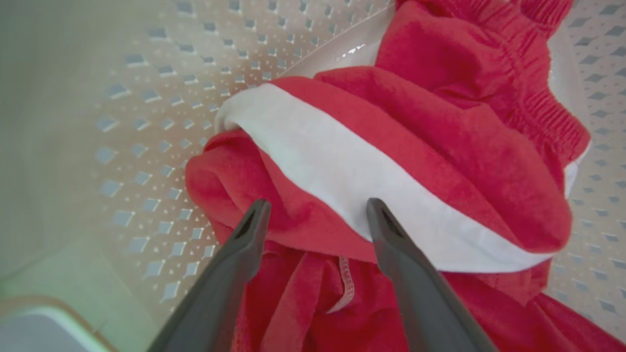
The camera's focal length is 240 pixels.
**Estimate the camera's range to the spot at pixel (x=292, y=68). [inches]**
6.6

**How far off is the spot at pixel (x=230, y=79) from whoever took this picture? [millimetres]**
139

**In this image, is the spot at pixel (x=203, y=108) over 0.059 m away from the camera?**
yes

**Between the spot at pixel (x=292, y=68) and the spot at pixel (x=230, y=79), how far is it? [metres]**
0.049

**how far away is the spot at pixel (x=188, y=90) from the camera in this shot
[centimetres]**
12.3

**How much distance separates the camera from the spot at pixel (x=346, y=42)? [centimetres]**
17.1

